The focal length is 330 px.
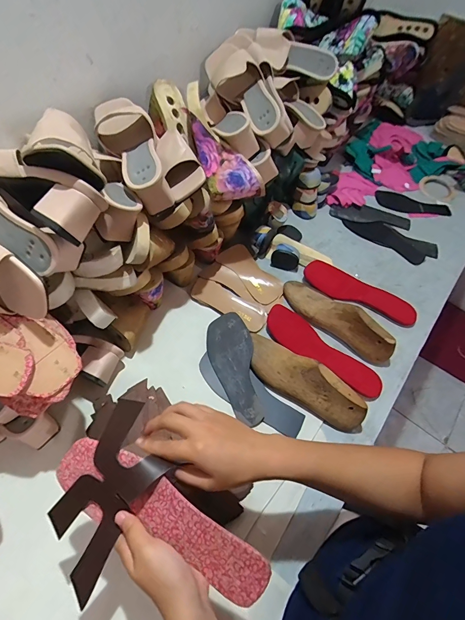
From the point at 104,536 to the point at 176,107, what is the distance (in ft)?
2.20

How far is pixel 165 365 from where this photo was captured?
0.59 meters

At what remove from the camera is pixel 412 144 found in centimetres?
109.8

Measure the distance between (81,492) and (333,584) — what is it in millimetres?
288

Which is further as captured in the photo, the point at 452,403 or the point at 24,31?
the point at 452,403

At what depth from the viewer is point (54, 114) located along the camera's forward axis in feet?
1.36

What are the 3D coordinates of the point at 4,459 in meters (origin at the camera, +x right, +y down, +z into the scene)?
(-0.339, 0.222, 0.486)

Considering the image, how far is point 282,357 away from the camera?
57.0 cm

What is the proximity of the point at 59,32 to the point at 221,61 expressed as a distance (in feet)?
1.02

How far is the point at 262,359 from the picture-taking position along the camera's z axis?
0.58m

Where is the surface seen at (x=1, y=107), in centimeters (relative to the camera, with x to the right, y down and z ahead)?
(-33.0, -28.9, 46.7)

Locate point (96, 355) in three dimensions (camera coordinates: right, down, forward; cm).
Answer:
(-21.8, 7.3, 52.4)

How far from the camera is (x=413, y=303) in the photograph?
721mm

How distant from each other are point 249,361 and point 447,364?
4.547ft

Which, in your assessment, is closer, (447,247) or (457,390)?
(447,247)

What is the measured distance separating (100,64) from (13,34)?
0.425 ft

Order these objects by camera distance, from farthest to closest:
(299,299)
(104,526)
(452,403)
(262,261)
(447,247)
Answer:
(452,403) > (447,247) > (262,261) > (299,299) > (104,526)

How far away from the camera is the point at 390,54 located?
1.07m

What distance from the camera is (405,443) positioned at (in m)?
1.30

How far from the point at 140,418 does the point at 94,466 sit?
0.456 feet

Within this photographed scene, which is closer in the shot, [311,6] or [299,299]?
[299,299]

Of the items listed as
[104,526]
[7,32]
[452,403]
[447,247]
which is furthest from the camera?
[452,403]

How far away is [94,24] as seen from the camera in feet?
1.63
